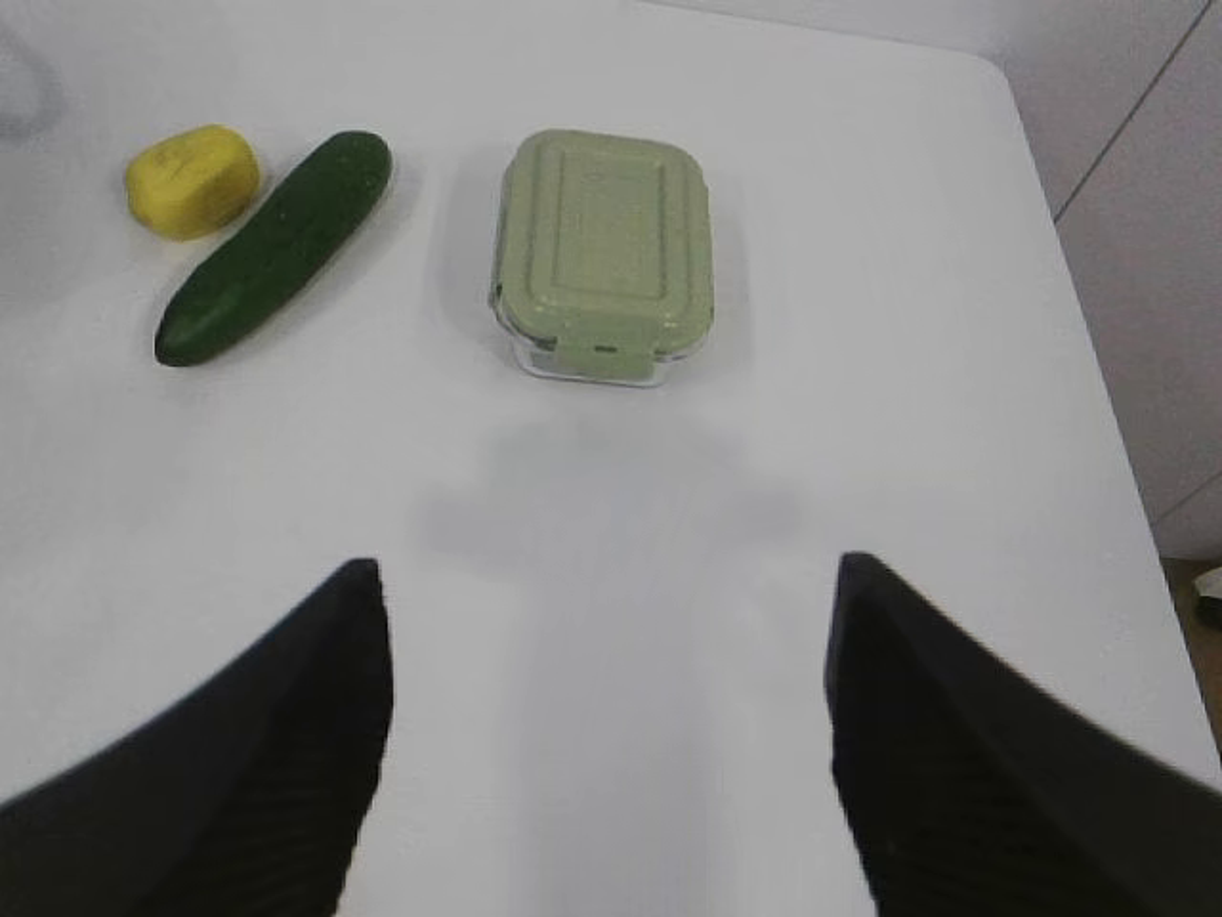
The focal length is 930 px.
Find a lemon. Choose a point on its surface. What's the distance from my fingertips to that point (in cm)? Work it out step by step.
Where the fingertips would meet: pixel (606, 620), depth ≈ 12.1 cm
Lemon: pixel (193, 182), depth ≈ 47.2 cm
Ahead = object depth - fingertip depth = 47.2 - 12.1 = 35.1 cm
Right of the fingertips ≈ -21.0 cm
Down from the fingertips ≈ -14.6 cm
Distance = √(ahead² + right² + down²) = √(35.1² + (-21.0)² + (-14.6)²) = 43.4 cm
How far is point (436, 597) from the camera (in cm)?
41.4
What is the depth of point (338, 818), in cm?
9.9
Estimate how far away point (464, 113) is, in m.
0.57
